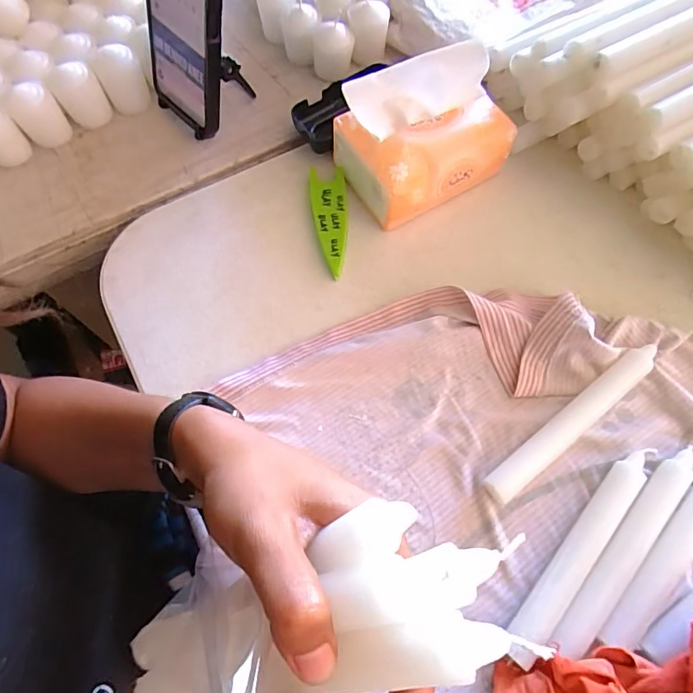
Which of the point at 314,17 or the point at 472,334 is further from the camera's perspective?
the point at 314,17

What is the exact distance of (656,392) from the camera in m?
0.331

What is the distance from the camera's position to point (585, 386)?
328 mm

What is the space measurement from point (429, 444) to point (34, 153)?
0.430 m

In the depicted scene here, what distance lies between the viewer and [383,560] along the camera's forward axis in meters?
0.153

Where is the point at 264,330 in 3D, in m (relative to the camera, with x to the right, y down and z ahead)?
(-0.064, -0.013, 0.358)

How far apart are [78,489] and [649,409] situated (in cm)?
39.7

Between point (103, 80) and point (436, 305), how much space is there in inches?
13.96

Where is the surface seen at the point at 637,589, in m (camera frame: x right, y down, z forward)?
(0.174, 0.146, 0.275)

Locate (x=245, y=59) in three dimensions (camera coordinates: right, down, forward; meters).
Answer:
(-0.104, -0.293, 0.465)

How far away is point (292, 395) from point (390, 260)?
0.140m

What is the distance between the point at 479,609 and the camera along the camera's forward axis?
285 millimetres

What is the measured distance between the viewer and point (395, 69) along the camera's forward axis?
0.361m

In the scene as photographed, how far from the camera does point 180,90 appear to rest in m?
0.396

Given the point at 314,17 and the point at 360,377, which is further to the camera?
the point at 314,17

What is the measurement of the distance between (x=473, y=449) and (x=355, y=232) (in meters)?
0.203

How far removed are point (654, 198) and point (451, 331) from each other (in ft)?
0.694

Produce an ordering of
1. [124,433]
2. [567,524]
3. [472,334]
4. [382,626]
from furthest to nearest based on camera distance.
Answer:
[472,334], [567,524], [124,433], [382,626]

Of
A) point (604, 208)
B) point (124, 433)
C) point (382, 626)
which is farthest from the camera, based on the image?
point (604, 208)

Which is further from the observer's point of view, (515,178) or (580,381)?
(515,178)

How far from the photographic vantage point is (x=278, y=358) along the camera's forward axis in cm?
34.2

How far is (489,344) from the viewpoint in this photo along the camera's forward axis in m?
0.343

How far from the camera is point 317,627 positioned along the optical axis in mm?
142
